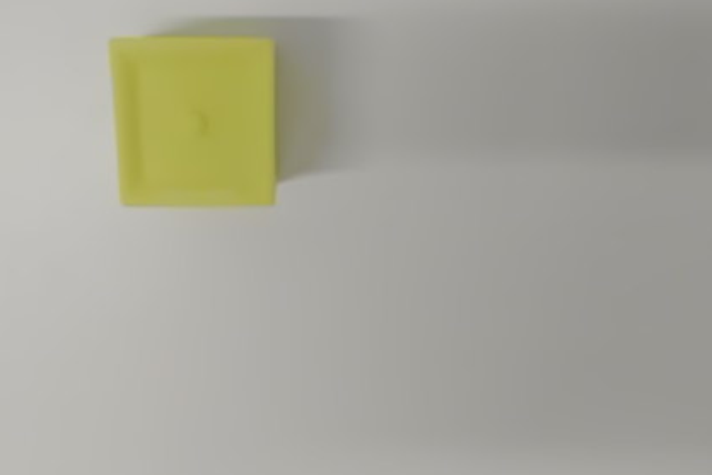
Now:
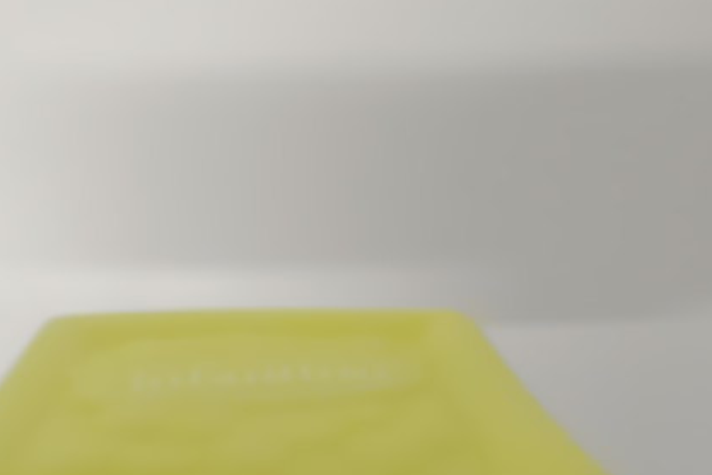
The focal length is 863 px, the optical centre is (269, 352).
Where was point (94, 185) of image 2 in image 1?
[79, 28]
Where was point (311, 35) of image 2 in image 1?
out of view
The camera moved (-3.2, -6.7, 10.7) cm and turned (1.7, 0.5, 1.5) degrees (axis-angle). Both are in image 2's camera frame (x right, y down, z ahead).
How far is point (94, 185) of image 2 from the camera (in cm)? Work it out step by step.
In image 1: (79, 28)
Lens distortion: small
Without the rotation = (79, 28) rotated by (-1.7, -0.5, -1.5) degrees = (65, 61)
Shift in y = 61 - 185 = -124 px
Pixels from centre = 61 - 352 = -291 px
Depth = (focal length · move down - pixels from centre · move ahead) / shift = (863 · (-6.7) - (-291) · 10.7) / (-124) = (-5782.1 - (-3113.7)) / (-124) = -2668.4 / (-124) = 21.5 cm
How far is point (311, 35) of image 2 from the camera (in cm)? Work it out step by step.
In image 1: out of view, so can't triangulate
Estimated depth ≈ 21.2 cm
